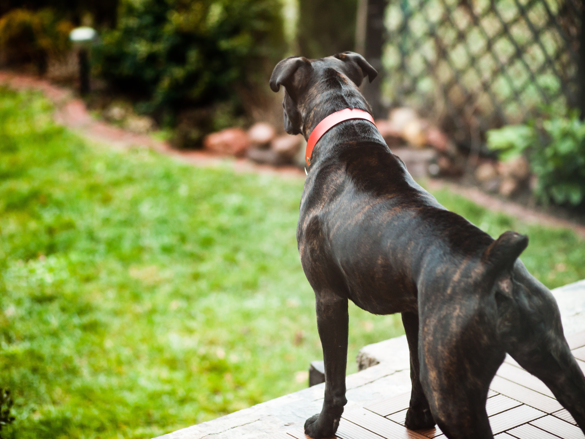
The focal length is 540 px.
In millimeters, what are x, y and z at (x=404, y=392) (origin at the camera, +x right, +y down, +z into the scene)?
(512, 789, 2499)

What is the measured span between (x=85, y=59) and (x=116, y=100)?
0.73 metres

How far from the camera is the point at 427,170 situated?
22.2ft

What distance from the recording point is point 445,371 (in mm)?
1471

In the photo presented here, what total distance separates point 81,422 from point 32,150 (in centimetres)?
447

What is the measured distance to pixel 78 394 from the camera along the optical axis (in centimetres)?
342

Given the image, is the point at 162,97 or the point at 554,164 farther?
the point at 162,97

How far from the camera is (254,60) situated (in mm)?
8391

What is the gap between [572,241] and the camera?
5197 millimetres

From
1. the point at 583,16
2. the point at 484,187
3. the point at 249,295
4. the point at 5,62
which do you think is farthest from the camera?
the point at 5,62

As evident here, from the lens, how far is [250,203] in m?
6.02

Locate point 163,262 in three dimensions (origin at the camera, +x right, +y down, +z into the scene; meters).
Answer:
(-1.20, 0.40, 5.06)

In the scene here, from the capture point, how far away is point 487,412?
2338mm

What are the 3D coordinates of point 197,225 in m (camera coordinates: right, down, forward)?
(-0.98, 0.06, 5.60)

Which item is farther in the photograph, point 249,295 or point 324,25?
point 324,25

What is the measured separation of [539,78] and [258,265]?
4473mm

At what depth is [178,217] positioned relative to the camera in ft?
18.6

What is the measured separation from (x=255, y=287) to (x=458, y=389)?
344cm

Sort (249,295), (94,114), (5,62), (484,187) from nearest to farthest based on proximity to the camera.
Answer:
(249,295) < (484,187) < (94,114) < (5,62)

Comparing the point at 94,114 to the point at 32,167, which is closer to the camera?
the point at 32,167

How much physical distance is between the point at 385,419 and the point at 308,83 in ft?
4.62

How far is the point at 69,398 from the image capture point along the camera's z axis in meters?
3.40

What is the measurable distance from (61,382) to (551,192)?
16.7 feet
